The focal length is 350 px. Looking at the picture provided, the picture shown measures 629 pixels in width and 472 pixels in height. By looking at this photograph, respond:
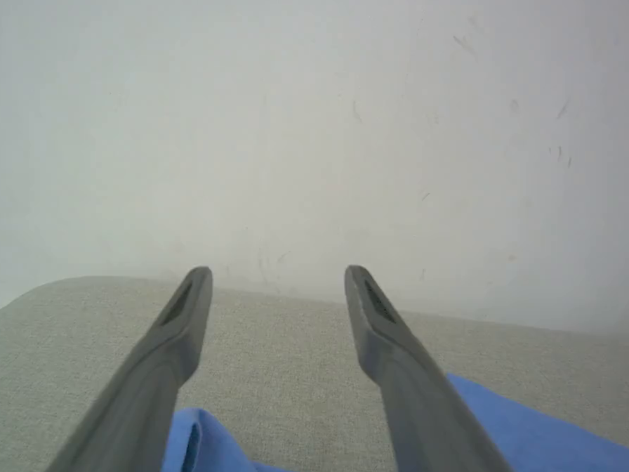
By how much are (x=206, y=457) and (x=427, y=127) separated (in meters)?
0.45

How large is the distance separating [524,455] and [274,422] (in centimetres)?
18.6

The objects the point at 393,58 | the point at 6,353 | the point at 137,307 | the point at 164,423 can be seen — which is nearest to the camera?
the point at 164,423

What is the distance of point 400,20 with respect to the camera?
428mm

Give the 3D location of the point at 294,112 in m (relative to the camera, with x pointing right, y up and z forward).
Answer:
(-0.029, 0.172, 0.479)

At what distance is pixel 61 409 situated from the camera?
0.26 metres

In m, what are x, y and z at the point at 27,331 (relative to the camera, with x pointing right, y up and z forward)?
(-0.303, -0.101, 0.342)

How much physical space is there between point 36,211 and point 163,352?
0.67 meters

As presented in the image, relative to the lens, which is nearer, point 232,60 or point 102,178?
point 232,60

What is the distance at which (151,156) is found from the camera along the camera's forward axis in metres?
0.51

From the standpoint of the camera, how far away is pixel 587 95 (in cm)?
45.6

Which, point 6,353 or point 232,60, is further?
point 232,60

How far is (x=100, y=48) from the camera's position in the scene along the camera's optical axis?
0.45 meters

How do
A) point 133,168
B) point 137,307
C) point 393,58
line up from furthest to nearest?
point 133,168 → point 393,58 → point 137,307

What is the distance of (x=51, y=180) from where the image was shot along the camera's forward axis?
0.54 metres

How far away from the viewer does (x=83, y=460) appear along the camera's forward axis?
0.05m

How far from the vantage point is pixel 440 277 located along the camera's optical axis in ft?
1.90

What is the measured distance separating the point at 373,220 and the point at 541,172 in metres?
0.24

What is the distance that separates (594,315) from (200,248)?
0.67m

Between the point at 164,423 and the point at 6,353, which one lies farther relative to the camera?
the point at 6,353

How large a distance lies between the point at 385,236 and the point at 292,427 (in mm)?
346

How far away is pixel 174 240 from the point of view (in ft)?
1.88

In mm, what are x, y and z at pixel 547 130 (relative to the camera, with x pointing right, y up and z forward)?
(311, 141, 476)
